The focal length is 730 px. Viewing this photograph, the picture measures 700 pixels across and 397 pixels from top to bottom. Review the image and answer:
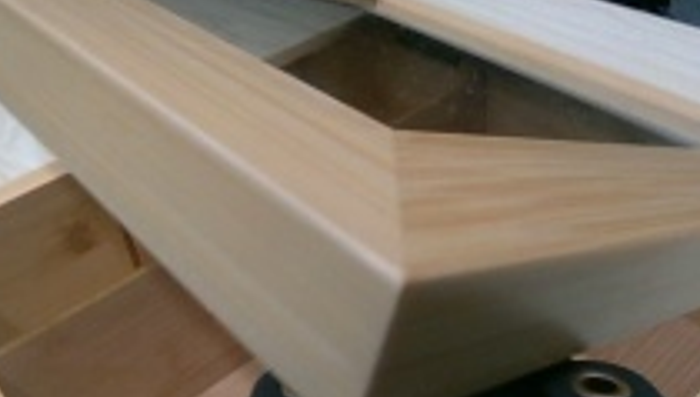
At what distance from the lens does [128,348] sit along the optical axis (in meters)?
0.232

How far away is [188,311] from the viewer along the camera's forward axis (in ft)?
0.795

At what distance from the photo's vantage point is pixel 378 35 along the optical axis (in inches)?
12.99

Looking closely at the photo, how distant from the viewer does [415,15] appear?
0.334m

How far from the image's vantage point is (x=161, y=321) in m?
0.236

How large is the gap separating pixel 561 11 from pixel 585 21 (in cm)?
2.1

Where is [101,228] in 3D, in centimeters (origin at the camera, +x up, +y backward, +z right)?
(-1.2, -28.8, -9.9)

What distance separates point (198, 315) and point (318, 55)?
0.129 meters

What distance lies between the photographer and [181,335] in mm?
246

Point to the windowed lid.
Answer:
[345, 181]

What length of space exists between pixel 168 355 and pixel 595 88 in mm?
182

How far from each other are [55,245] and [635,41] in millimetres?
364

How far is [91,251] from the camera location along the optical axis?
0.290 m

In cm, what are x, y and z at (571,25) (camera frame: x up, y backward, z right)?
(11.5, -48.5, 14.7)

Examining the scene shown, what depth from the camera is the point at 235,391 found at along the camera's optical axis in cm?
26.7
